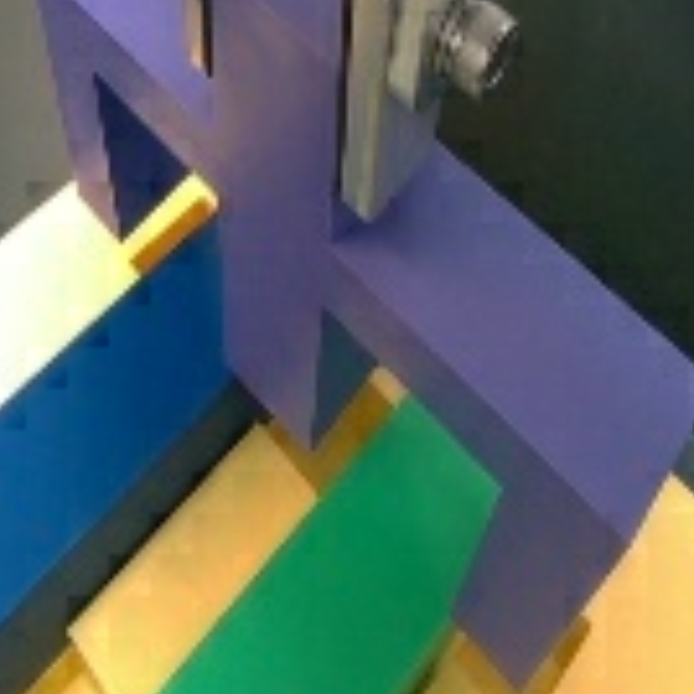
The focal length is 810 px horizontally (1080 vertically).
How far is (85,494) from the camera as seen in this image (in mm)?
198

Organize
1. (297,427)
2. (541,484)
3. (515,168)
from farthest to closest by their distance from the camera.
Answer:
(515,168)
(297,427)
(541,484)

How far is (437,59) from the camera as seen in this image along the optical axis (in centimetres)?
11.5

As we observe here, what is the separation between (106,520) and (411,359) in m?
0.091

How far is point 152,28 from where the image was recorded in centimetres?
17.2

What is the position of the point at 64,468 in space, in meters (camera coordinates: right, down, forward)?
(-0.071, 0.023, 0.200)

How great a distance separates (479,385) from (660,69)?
0.184 metres

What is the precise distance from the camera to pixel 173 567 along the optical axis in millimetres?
220

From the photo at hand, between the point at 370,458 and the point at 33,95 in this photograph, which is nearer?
the point at 370,458

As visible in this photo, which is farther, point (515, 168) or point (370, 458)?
point (515, 168)

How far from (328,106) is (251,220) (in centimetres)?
4.2

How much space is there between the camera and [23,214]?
0.333 metres

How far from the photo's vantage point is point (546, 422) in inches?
5.58

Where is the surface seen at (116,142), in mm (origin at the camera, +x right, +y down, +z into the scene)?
(-61, -41, 206)

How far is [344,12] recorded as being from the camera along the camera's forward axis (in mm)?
119

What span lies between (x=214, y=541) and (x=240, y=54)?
117 mm

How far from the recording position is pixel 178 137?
172mm

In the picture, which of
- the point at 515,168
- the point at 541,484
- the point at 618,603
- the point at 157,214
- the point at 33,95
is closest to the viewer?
the point at 541,484

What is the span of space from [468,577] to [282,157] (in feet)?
0.266

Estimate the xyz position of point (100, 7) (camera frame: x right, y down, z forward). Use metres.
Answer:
(-0.055, -0.057, 0.174)

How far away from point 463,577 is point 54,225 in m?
0.165

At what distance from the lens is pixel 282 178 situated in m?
0.151

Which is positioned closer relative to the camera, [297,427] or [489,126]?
[297,427]
